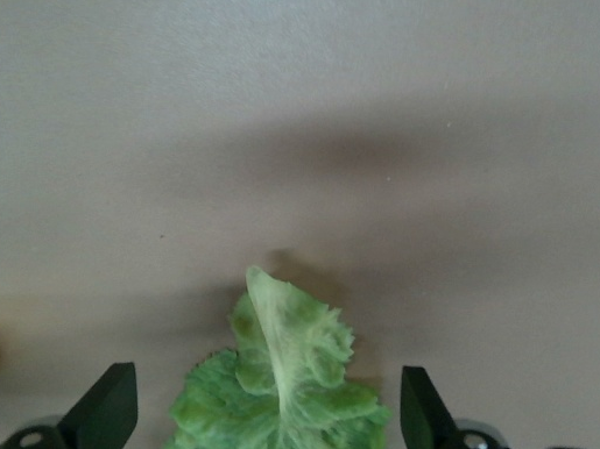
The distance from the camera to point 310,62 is 197 millimetres.
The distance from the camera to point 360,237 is 221 millimetres.
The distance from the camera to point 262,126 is 207 millimetres.
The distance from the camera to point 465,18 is 188 millimetres.
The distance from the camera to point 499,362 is 239 millimetres.
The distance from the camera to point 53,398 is 262 millimetres.
